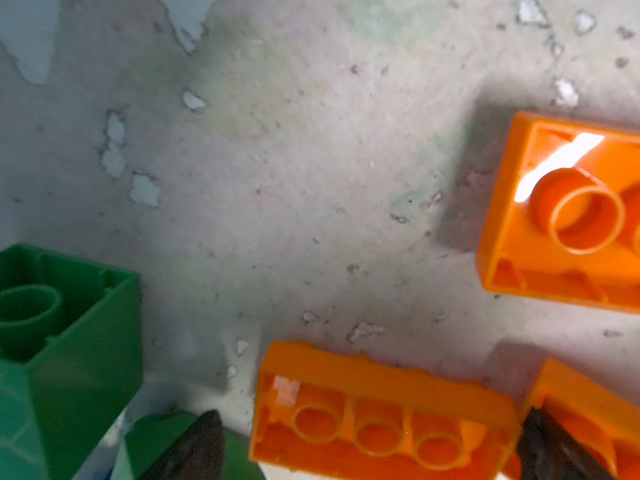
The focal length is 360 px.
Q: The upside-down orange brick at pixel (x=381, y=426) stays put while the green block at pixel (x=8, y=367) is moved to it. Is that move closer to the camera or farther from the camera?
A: Farther.
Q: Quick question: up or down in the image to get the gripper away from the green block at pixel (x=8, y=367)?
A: Down.
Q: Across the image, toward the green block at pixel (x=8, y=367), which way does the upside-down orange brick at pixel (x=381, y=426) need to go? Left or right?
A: Left.
